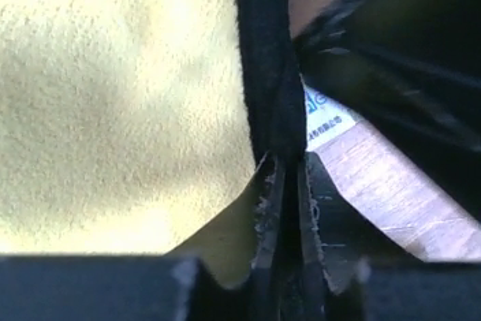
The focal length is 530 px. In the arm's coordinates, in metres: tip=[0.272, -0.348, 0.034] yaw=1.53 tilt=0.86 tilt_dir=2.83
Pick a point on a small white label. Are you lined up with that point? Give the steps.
Small white label: at (330, 119)
Spot straight below the gripper: (269, 147)
Gap right in the image ≈ 0.021 m
Gap up in the image ≈ 0.009 m
Image right, in the arm's axes = (cos(yaw), sin(yaw)) = (cos(1.53), sin(1.53)) = (0.041, 0.999)
Image up, in the arm's axes = (-sin(yaw), cos(yaw)) = (-0.999, 0.041)
Move = gap right × image right + gap up × image up = 0.021 × (0.041, 0.999) + 0.009 × (-0.999, 0.041) = (-0.008, 0.021) m
Goal = tip + move = (0.272, -0.348) + (-0.008, 0.021) = (0.264, -0.327) m
Distance to move = √((-0.008)² + 0.021²) = 0.022 m
Lined up (within 0.02 m)? 0.022 ≥ 0.02, so no
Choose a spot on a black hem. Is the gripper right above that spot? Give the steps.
Black hem: at (272, 81)
Spot straight below the gripper: (269, 147)
Gap right in the image ≈ -0.005 m
Gap up in the image ≈ 0.023 m
Image right, in the arm's axes = (cos(yaw), sin(yaw)) = (cos(1.53), sin(1.53)) = (0.041, 0.999)
Image up, in the arm's axes = (-sin(yaw), cos(yaw)) = (-0.999, 0.041)
Move = gap right × image right + gap up × image up = -0.005 × (0.041, 0.999) + 0.023 × (-0.999, 0.041) = (-0.023, -0.004) m
Goal = tip + move = (0.272, -0.348) + (-0.023, -0.004) = (0.249, -0.352) m
Distance to move = √((-0.023)² + (-0.004)²) = 0.023 m
Lined up (within 0.02 m)? 0.023 ≥ 0.02, so no
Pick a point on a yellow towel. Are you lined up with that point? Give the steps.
Yellow towel: at (60, 92)
Spot straight below the gripper: (269, 147)
Gap right in the image ≈ -0.062 m
Gap up in the image ≈ 0.019 m
Image right, in the arm's axes = (cos(yaw), sin(yaw)) = (cos(1.53), sin(1.53)) = (0.041, 0.999)
Image up, in the arm's axes = (-sin(yaw), cos(yaw)) = (-0.999, 0.041)
Move = gap right × image right + gap up × image up = -0.062 × (0.041, 0.999) + 0.019 × (-0.999, 0.041) = (-0.022, -0.061) m
Goal = tip + move = (0.272, -0.348) + (-0.022, -0.061) = (0.250, -0.409) m
Distance to move = √((-0.022)² + (-0.061)²) = 0.065 m
Lined up (within 0.02 m)? 0.065 ≥ 0.02, so no
